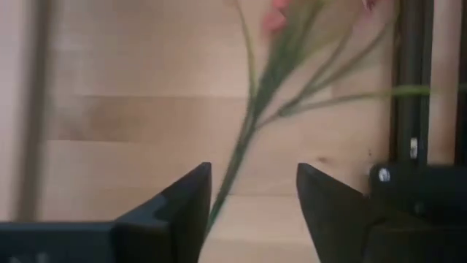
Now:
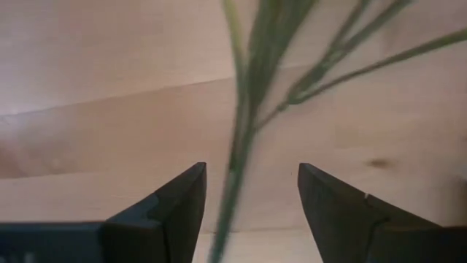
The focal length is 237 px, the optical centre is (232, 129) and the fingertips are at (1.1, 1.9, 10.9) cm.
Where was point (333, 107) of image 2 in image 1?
[301, 123]
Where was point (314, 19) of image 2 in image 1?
[297, 72]
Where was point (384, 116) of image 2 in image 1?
[328, 132]
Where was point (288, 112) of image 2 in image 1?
[276, 122]
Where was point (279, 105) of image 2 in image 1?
[272, 117]
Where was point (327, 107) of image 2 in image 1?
[298, 123]
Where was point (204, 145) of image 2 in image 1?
[215, 134]
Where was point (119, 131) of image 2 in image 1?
[161, 118]
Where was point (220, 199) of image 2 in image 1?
[225, 170]
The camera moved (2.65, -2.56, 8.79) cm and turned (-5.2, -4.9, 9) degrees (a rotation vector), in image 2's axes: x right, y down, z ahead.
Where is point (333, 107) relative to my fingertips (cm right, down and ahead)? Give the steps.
Same point in image 1: (301, 123)
Lens distortion: small
Without the rotation = (301, 123) rotated by (5.2, 4.9, -9) degrees = (321, 88)
Disparity in y = 88 − 107 = -19 px
Pixels from centre = 88 − 129 = -41 px
Depth = (focal length × move down − pixels from centre × move ahead) ÷ disparity = (237 × (-2.56) − (-41) × 8.79) ÷ (-19) = (-606.72 − (-360.39)) ÷ (-19) = -246.33 ÷ (-19) = 13.0 cm
Right of the camera = (x − centre x) × depth ÷ focal length = (333 − 232) × 13.0 ÷ 237 = 5.5 cm
Down from the camera = (y − centre y) × depth ÷ focal length = (107 − 129) × 13.0 ÷ 237 = -1.2 cm
From the fingertips = (right, down, depth) − fingertips = (5.5, -1.2, 13.0) − (1.1, 1.9, 10.9) = (4.4, -3.1, 2.1) cm
Between the fingers? no
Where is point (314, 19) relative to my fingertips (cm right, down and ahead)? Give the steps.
Same point in image 1: (297, 72)
Lens distortion: small, but the parallax is too slight for a reliable depth
Depth by eye ≈ 12.3 cm
Right of the camera = (x − centre x) × depth ÷ focal length = (314 − 232) × 12.3 ÷ 237 = 4.3 cm
Down from the camera = (y − centre y) × depth ÷ focal length = (19 − 129) × 12.3 ÷ 237 = -5.7 cm
From the fingertips = (right, down, depth) − fingertips = (4.3, -5.7, 12.3) − (1.1, 1.9, 10.9) = (3.2, -7.6, 1.4) cm
Between the fingers? no
